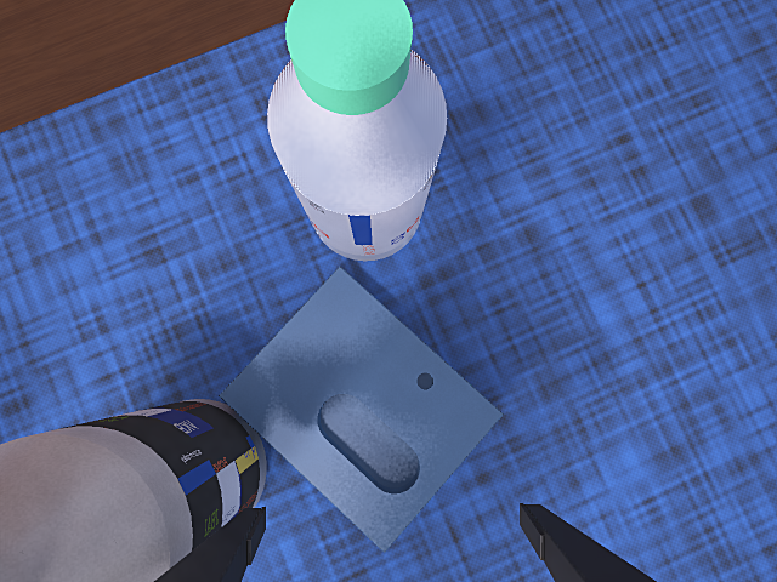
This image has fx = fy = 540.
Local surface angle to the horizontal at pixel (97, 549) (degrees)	59
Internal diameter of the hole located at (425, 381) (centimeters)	0.7
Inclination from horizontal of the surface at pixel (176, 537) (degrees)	90
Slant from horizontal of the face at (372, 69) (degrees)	0
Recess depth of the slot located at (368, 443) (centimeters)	1.1
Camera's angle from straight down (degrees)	7
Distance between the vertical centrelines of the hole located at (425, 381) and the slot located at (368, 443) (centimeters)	3.7
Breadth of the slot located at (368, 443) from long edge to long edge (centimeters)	2.2
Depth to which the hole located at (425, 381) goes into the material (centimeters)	0.4
